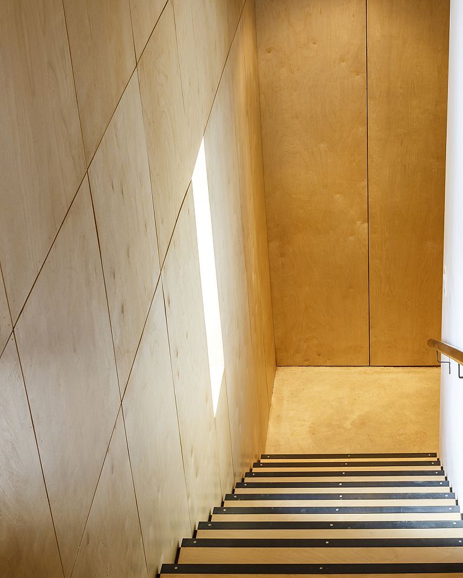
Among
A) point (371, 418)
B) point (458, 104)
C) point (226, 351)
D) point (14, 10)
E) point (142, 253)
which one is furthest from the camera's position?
point (371, 418)

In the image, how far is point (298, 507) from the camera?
15.0ft

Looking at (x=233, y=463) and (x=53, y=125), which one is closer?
(x=53, y=125)

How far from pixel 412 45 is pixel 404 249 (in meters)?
2.10

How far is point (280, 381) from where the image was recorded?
343 inches

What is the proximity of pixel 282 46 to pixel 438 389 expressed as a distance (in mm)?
3917

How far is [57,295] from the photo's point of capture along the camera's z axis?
86.5 inches

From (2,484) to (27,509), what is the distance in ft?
0.60

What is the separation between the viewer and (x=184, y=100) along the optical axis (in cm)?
400

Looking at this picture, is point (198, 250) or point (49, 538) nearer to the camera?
point (49, 538)

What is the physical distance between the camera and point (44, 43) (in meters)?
2.11

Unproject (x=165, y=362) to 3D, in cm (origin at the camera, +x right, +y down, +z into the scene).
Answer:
(-29, 33, 354)

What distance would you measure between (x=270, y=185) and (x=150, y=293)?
494cm

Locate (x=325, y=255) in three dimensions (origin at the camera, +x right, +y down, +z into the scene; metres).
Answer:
(1.00, -0.36, 8.30)

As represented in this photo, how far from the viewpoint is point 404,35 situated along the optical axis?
284 inches

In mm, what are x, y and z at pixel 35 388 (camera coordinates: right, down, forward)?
(-494, 249, 2029)

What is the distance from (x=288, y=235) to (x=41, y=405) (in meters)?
6.33

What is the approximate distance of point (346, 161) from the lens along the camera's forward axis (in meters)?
7.82

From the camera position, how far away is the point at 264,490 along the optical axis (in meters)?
5.44

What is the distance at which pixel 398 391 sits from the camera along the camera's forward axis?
8.31 m

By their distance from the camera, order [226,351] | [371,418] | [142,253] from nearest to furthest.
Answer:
[142,253] → [226,351] → [371,418]

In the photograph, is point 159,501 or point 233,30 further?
point 233,30

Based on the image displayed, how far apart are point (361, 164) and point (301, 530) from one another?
459 centimetres
